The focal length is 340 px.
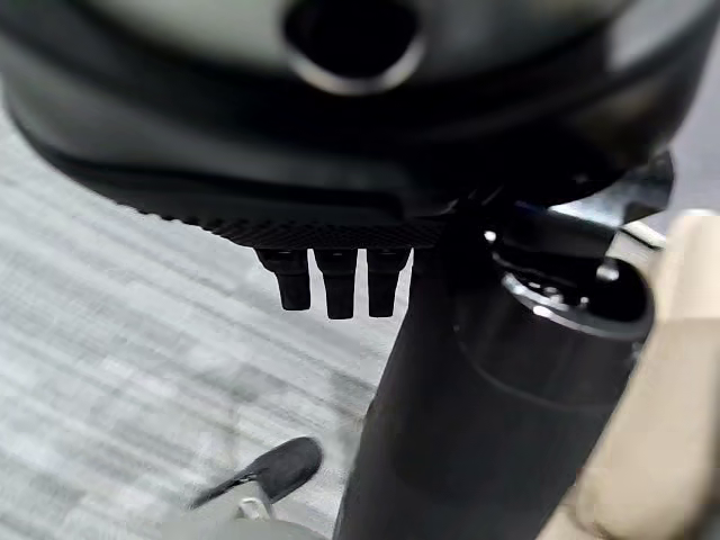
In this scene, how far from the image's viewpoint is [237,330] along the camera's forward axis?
2.051 feet

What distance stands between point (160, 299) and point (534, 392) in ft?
2.258

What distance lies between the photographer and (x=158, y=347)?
1.933 feet

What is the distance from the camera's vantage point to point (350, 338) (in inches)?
26.35

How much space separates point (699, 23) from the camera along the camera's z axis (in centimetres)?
4.9

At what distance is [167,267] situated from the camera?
633 millimetres

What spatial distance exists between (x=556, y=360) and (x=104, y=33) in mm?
82

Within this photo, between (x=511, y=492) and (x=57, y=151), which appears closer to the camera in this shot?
(x=57, y=151)

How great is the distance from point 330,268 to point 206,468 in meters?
0.575

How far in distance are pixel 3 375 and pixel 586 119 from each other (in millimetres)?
799

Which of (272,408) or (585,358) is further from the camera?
(272,408)

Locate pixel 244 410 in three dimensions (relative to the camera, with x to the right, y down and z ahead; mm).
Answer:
(-226, 218, 589)

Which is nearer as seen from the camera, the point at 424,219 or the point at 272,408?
the point at 424,219

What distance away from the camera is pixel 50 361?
1.800ft

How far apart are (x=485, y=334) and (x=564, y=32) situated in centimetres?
4.9

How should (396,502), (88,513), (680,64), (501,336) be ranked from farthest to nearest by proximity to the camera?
(88,513)
(396,502)
(501,336)
(680,64)

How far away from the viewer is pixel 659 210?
65 millimetres

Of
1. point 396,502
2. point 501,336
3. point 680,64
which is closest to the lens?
point 680,64

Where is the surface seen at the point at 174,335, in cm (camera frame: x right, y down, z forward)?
(-35.3, 9.2, 60.0)

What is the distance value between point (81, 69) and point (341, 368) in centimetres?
63.4

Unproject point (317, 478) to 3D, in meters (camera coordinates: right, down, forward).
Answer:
(-0.099, 0.334, 0.584)

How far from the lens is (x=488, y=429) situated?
0.237 feet

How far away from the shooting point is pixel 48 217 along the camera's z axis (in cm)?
61.6
